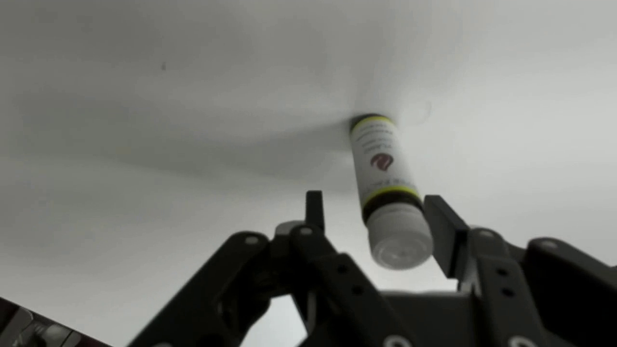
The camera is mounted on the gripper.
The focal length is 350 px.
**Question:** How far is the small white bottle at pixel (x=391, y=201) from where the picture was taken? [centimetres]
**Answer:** Approximately 12.2 centimetres.

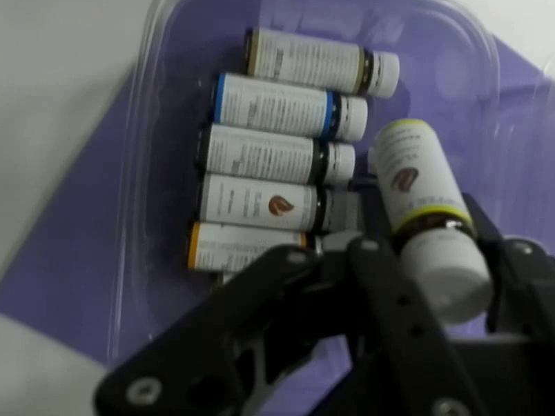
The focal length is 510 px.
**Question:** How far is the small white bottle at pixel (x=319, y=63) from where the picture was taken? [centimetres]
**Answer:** Approximately 24.0 centimetres.

